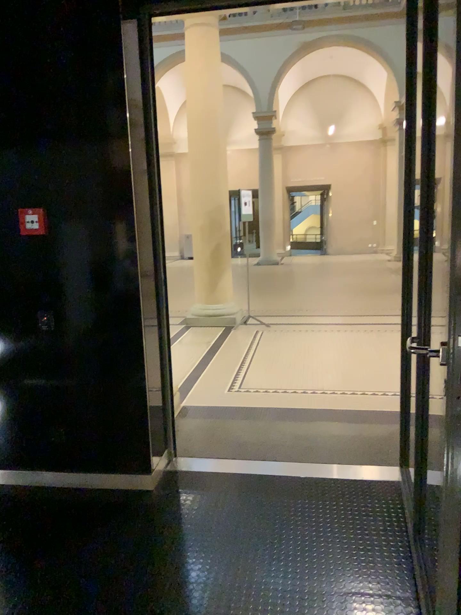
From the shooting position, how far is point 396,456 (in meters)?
3.00

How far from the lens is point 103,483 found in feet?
9.15

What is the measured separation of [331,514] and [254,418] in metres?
1.26

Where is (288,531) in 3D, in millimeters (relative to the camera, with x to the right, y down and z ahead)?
(272, 1067, 2369)

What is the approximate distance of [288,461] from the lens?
9.82 feet

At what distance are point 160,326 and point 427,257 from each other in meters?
1.48

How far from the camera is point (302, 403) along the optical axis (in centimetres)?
391

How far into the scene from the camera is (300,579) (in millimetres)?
2090

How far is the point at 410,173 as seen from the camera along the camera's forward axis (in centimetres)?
194

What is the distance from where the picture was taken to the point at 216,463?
299 centimetres

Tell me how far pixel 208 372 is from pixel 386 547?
105 inches

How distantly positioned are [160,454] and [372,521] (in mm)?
1229

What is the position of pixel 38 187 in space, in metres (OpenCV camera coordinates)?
(-0.97, -0.58, 2.61)

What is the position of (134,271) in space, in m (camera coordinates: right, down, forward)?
(-0.48, -0.15, 2.60)

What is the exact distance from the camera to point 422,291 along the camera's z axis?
78.1 inches

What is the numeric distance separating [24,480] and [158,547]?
97 centimetres

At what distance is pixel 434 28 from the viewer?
1.69 m

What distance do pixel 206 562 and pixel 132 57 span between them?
2331mm
